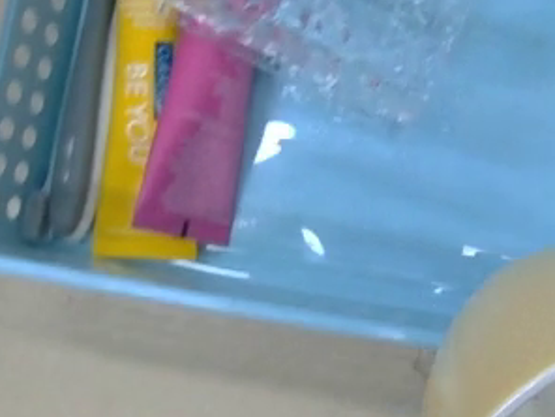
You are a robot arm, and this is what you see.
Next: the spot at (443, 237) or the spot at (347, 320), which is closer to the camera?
The spot at (347, 320).
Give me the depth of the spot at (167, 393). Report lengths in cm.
About 36 centimeters.
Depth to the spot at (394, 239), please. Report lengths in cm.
About 35 centimeters.
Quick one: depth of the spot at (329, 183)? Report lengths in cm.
About 35 centimeters.
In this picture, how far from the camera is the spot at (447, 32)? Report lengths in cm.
About 35 centimeters.
